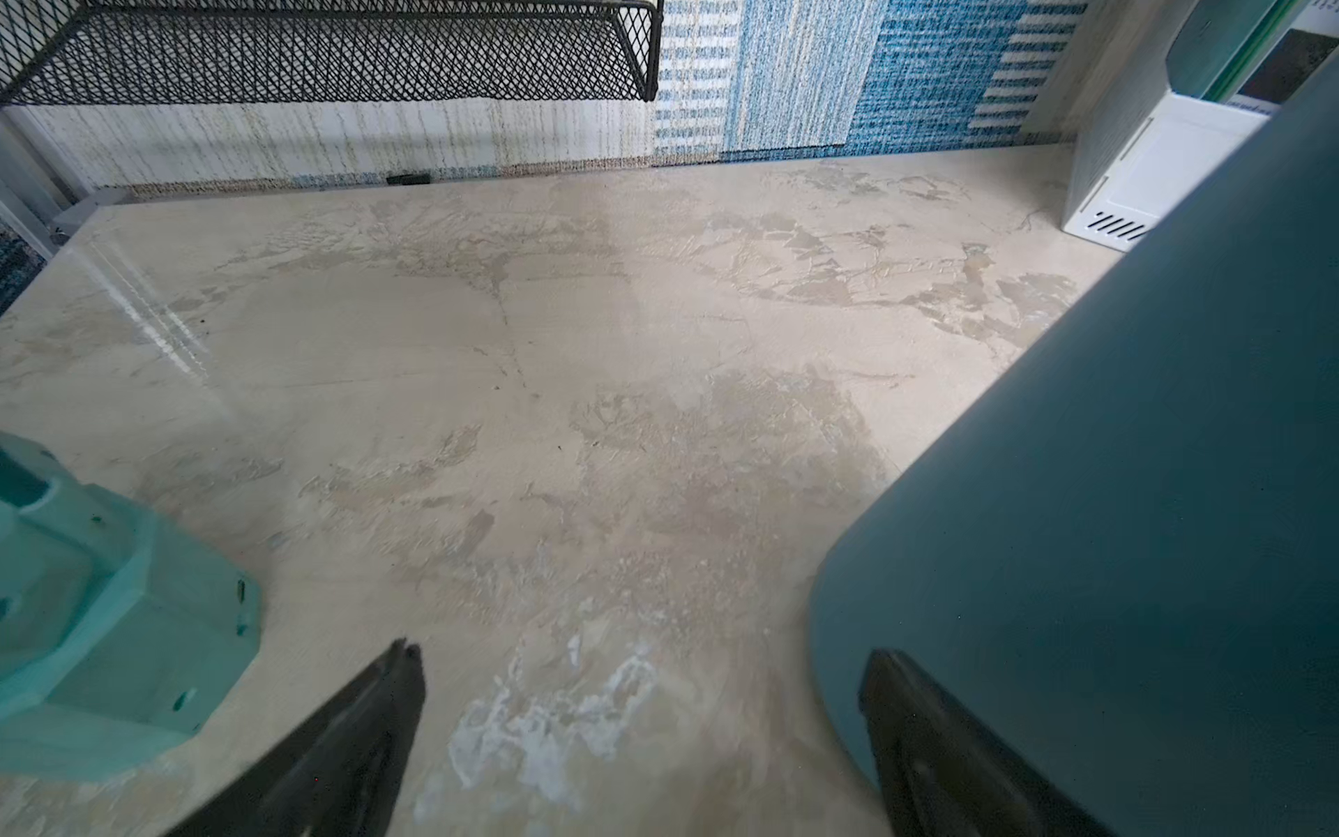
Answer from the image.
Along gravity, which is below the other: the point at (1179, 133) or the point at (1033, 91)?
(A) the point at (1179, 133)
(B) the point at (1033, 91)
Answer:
B
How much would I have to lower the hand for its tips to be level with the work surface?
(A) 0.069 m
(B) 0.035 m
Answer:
A
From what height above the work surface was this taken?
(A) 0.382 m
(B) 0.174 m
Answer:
B
